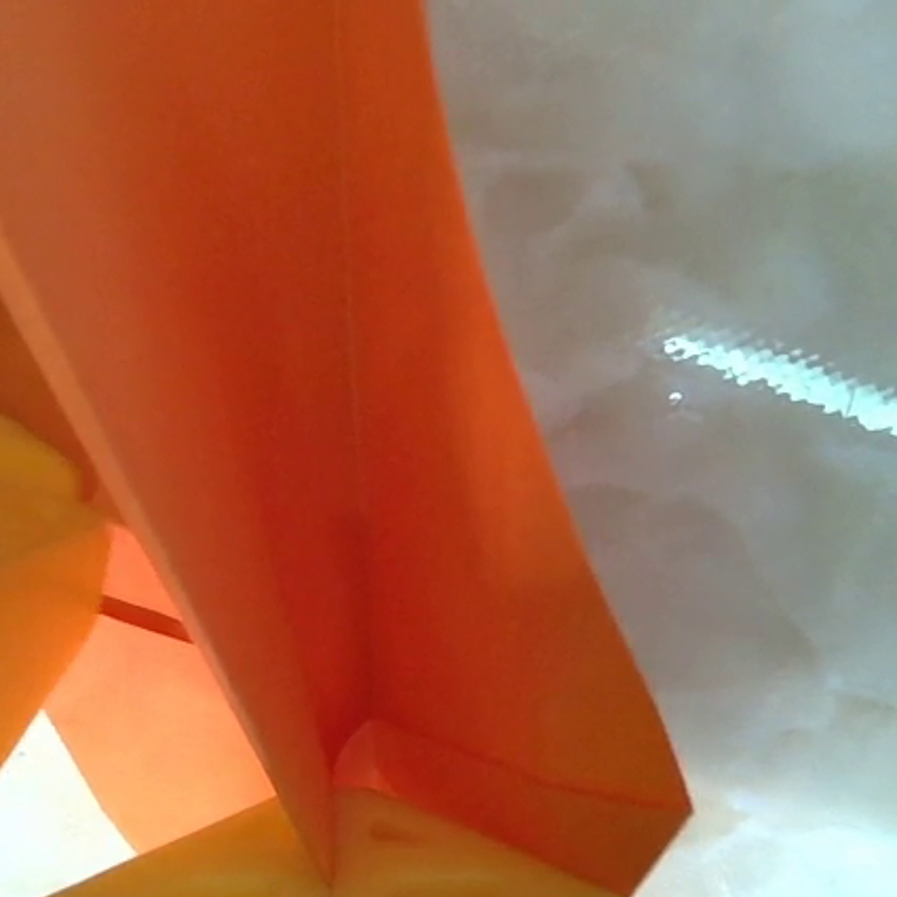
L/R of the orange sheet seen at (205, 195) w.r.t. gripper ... left
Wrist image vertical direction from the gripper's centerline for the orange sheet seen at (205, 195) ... up
